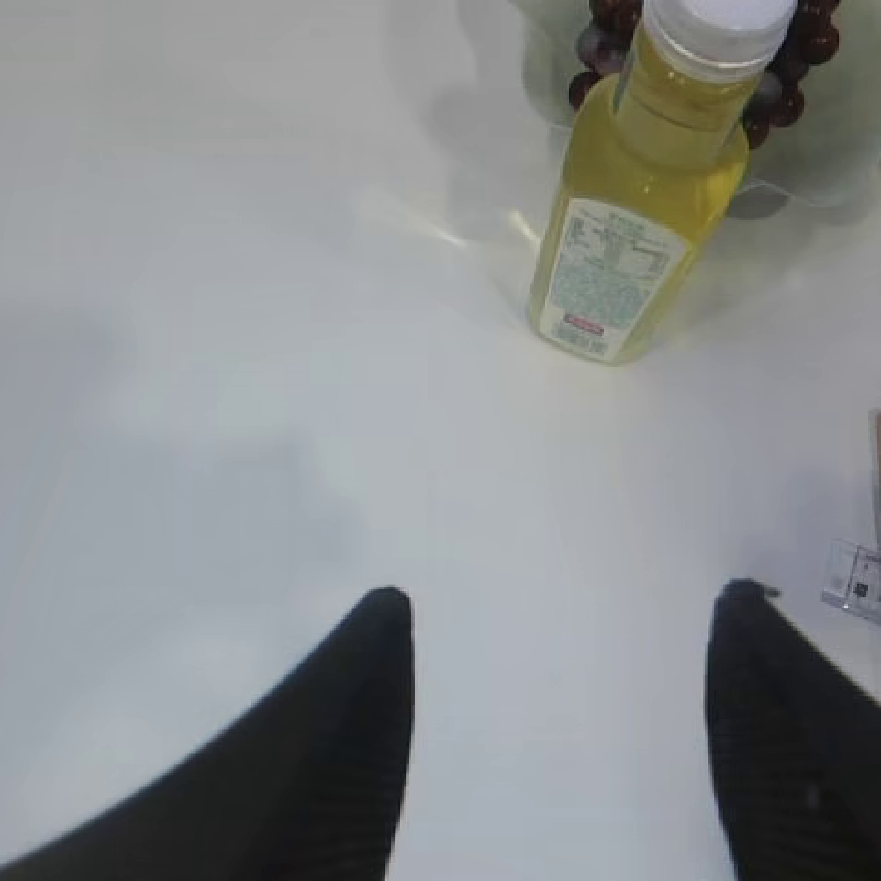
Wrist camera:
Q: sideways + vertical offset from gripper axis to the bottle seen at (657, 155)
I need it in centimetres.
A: 3.2 centimetres to the right; 4.5 centimetres up
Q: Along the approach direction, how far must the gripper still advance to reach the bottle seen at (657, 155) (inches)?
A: 7.9 inches
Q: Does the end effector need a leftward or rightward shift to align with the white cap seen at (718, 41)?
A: right
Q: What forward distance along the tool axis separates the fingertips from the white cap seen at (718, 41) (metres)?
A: 0.165 metres
